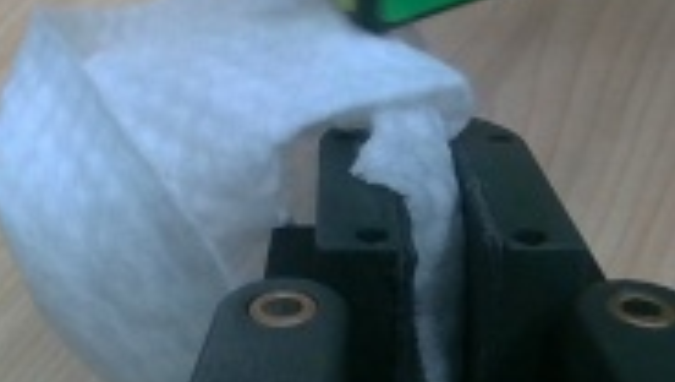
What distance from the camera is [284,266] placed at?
0.277ft

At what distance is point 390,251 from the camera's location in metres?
0.07

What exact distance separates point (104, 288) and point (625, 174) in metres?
0.15

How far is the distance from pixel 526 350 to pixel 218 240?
0.04 m

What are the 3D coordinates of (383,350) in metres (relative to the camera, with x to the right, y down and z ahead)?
(0.004, 0.015, 0.077)

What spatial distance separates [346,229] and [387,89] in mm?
19

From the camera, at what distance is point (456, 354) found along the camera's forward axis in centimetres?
8.7

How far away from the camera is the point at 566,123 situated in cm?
21.8

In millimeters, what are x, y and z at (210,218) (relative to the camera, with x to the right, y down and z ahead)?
(-14, 3, 91)

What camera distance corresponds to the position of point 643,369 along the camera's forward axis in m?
0.06

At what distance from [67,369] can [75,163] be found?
0.356 feet

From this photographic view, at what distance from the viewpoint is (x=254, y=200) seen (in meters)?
0.09

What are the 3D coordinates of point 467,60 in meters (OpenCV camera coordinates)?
(0.038, -0.038, 0.231)

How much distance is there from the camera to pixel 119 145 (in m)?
0.09

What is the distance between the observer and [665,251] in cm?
19.6

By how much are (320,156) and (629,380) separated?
40 mm

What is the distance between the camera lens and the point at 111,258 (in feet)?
0.32
